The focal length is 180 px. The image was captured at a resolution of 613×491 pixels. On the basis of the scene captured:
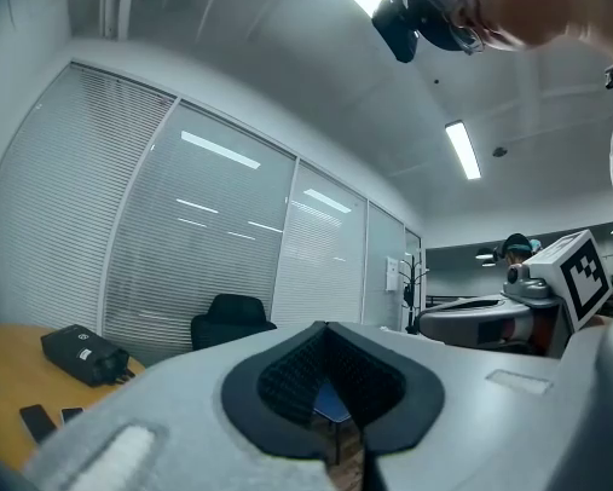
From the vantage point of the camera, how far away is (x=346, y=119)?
1.903 meters

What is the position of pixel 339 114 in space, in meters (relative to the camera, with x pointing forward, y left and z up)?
(1.855, -0.371, 1.570)

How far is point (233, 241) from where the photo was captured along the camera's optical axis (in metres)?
1.200

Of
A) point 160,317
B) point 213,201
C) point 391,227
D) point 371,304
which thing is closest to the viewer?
point 160,317

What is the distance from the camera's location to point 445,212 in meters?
2.869

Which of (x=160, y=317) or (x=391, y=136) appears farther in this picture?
(x=391, y=136)

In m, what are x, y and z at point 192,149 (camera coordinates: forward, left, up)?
(1.055, 0.787, 0.645)

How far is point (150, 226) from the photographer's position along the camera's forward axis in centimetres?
89.9

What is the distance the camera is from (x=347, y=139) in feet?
6.577

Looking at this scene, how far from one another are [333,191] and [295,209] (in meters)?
0.511

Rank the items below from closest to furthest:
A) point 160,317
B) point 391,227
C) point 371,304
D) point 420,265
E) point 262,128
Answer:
1. point 160,317
2. point 262,128
3. point 371,304
4. point 391,227
5. point 420,265

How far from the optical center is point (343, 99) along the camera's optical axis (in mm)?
1766

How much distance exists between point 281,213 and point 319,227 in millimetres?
389

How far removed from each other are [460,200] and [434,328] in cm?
381.9

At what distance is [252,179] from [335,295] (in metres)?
1.231

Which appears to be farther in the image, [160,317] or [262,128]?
[262,128]

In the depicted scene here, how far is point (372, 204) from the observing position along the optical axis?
2161 millimetres

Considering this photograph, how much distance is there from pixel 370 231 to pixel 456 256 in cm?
290.3

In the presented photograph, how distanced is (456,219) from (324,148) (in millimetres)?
2761

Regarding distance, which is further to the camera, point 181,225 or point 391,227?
point 391,227

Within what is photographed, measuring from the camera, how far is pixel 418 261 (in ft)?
9.643

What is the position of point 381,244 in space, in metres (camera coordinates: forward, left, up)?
(2.176, -0.941, 0.003)

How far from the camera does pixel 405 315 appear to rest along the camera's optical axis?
2.371 meters
